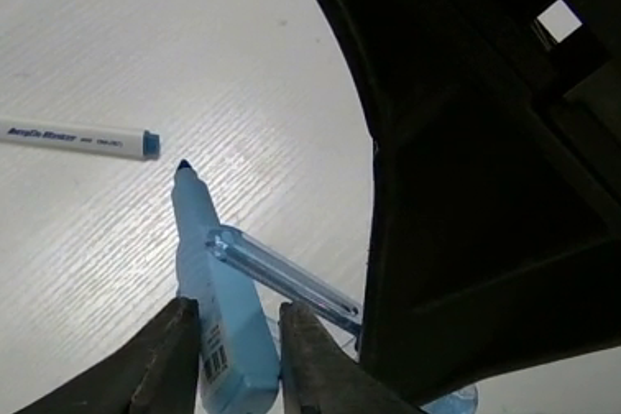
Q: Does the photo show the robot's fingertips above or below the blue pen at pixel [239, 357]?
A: Above.
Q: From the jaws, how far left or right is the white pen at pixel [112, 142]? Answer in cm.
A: 6.7 centimetres to the left.
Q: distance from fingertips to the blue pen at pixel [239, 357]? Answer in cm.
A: 1.5 centimetres.
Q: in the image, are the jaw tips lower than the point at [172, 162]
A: Yes.
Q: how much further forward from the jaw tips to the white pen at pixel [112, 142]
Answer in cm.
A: 15.2 centimetres.
